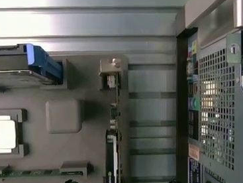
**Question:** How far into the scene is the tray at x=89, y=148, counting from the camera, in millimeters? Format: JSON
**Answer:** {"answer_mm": 357}

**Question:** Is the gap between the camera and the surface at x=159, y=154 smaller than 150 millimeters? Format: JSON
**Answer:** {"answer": false}

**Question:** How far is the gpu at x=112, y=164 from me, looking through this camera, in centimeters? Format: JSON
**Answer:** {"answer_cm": 28.2}

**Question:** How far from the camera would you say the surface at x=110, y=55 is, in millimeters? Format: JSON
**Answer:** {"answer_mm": 363}

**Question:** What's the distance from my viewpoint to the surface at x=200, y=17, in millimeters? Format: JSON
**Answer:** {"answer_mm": 283}

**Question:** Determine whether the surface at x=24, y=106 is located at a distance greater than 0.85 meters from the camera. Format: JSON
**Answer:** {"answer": false}

